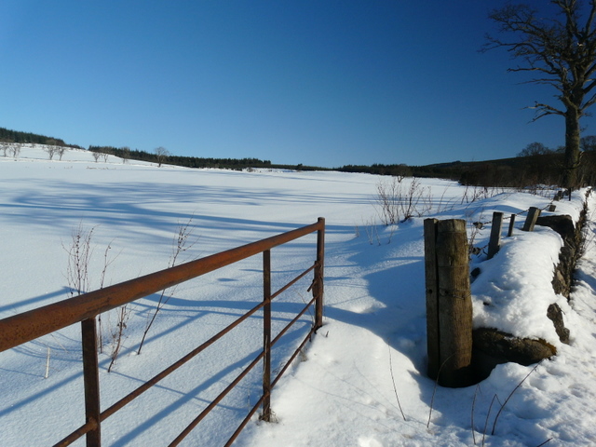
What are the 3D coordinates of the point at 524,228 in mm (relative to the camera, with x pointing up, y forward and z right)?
(-74, 5012, 3282)

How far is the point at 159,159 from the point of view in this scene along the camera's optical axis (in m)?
69.5

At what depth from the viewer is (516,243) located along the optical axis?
3994 mm

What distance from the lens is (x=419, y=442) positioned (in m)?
1.95

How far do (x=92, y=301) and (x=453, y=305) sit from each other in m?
2.42

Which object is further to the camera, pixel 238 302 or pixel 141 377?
pixel 238 302

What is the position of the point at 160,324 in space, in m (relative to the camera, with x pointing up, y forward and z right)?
(-0.96, 3.28, -1.30)

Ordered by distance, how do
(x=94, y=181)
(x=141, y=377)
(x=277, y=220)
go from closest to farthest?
(x=141, y=377)
(x=277, y=220)
(x=94, y=181)

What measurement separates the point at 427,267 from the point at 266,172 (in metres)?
38.8

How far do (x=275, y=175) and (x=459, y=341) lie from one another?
31366mm

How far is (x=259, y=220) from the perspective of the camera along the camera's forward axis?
9.45 meters

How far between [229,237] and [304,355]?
5.30 meters

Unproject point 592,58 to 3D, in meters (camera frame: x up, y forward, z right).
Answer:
(5.85, 12.25, 10.43)

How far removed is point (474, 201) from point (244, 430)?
1232 centimetres

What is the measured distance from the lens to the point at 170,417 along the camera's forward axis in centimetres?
191

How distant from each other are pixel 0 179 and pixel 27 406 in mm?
22044

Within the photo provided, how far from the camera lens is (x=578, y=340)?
3.10 metres

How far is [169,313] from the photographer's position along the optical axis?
11.6ft

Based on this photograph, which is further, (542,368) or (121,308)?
(121,308)

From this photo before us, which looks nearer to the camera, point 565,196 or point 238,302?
point 238,302

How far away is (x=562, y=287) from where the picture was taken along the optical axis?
3.86 m

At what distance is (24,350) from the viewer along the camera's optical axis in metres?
2.86

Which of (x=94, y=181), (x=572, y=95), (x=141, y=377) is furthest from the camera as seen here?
(x=94, y=181)
